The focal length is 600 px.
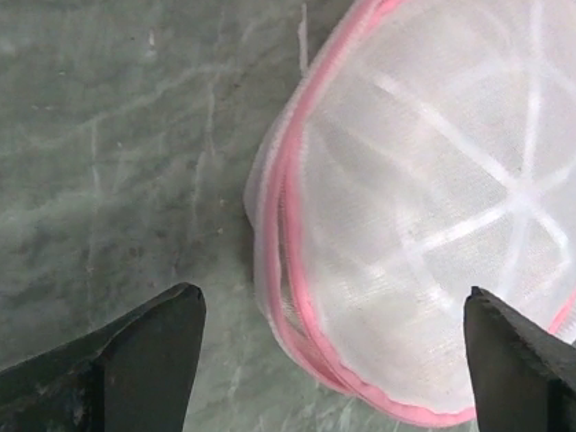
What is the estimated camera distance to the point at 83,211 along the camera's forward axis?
16.3 cm

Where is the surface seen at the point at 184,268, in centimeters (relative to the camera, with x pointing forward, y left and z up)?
(18.3, 3.0, -1.6)

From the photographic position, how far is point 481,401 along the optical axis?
0.122 m

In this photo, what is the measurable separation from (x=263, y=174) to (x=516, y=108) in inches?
3.37

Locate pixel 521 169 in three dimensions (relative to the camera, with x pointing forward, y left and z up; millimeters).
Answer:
(191, -78, 15)

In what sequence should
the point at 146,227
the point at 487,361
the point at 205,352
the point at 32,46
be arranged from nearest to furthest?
the point at 487,361
the point at 32,46
the point at 146,227
the point at 205,352

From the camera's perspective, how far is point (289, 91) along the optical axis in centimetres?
18.9

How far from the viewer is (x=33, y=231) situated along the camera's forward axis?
0.517 ft

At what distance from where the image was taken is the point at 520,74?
0.188 m

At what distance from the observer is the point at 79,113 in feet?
0.515

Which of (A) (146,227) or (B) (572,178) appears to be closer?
(A) (146,227)

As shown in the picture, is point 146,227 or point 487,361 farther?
point 146,227

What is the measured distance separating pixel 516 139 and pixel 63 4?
13.7 centimetres

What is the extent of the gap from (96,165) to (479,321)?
0.344ft

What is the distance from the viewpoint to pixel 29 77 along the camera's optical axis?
0.149 meters

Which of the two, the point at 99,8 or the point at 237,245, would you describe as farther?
the point at 237,245

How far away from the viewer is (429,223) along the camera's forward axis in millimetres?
181

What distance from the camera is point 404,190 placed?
7.00 inches

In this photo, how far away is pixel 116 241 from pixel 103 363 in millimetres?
79

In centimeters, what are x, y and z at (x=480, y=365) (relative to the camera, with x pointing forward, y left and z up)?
(12.2, -4.1, -3.2)

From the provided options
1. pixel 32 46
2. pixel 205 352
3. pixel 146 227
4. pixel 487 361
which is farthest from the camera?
pixel 205 352

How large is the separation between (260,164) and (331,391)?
99 millimetres
